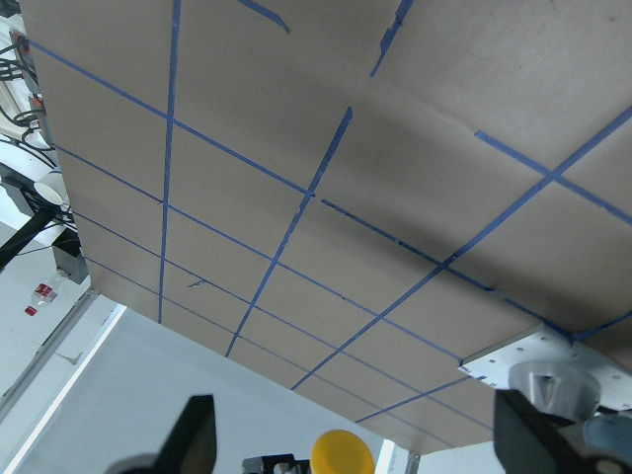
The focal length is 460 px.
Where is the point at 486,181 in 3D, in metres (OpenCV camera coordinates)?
(0.207, -0.069, 0.564)

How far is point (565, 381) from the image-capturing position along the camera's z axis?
2.521ft

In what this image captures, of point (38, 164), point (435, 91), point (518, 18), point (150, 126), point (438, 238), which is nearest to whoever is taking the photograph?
point (518, 18)

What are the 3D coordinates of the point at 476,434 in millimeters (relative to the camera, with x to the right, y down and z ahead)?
(410, 512, 1187)

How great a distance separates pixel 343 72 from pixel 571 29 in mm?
229

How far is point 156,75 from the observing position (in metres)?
0.640

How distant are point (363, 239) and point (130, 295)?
0.921 metres

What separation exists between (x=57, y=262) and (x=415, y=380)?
113.3cm

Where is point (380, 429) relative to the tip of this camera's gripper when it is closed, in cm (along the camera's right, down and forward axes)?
(18.6, 54.9, 129.1)

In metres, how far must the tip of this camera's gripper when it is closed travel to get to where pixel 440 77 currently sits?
0.412

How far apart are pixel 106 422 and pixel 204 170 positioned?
2066mm

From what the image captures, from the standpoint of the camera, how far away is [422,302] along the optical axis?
32.35 inches

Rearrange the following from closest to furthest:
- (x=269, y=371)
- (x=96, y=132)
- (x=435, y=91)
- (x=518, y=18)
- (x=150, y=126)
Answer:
(x=518, y=18), (x=435, y=91), (x=150, y=126), (x=96, y=132), (x=269, y=371)

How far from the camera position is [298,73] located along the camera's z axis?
54.8cm

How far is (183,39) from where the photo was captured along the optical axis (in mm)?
575

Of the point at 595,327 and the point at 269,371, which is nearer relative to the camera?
the point at 595,327

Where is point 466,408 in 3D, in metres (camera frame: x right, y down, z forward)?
(0.353, 0.407, 1.090)

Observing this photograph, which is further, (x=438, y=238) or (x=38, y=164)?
(x=38, y=164)

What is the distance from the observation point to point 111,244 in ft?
3.759

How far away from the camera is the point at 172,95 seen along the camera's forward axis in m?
0.658

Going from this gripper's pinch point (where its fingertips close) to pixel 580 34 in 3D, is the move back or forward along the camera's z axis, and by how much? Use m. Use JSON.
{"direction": "forward", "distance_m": 0.243}

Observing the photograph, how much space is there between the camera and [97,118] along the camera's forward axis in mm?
766

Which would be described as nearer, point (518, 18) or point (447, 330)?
point (518, 18)

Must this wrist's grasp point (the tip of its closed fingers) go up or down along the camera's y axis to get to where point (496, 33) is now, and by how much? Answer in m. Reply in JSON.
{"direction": "up", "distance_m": 0.249}

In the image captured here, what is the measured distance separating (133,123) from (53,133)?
0.225m

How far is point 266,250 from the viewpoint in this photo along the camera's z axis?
88.6 centimetres

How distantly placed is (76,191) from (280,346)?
62.7 centimetres
